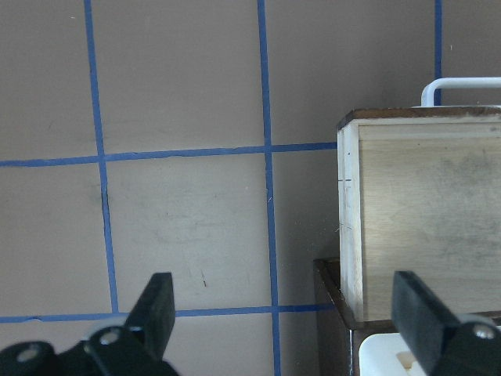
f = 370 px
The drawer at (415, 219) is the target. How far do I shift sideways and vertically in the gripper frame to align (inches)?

Aligning the claw with the drawer at (415, 219) in the tool frame takes 6.3 in to the right and 1.9 in down.

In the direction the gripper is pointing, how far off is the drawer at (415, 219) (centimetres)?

Looks like 24.6 cm.

